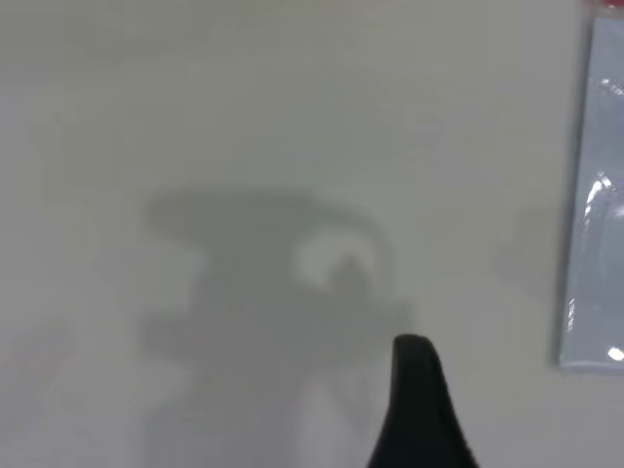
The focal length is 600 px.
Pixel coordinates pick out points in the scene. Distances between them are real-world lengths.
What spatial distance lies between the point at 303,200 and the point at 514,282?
141mm

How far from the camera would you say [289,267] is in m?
0.36

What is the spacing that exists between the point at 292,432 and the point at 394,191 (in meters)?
0.16

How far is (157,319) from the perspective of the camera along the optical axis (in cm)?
35.2

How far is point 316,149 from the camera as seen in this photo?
36.6cm

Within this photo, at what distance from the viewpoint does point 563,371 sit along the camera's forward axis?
1.228 feet

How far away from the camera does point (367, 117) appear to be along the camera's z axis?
1.215 feet

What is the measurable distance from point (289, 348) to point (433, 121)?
0.546ft

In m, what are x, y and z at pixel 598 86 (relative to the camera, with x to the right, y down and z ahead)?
(0.177, -0.099, 0.383)

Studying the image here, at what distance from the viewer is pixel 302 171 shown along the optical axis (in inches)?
14.37

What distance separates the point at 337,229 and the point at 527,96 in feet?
0.49

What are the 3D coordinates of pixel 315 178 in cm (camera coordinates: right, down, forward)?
(-0.2, -3.8, 36.5)

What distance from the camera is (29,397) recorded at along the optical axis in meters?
0.34

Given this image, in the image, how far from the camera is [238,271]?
35.8cm

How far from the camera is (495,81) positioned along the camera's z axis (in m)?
0.38

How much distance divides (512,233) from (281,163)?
0.15 metres

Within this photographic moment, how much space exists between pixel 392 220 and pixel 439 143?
0.06m

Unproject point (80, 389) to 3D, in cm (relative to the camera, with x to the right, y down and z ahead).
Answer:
(-13.7, 8.5, 34.6)
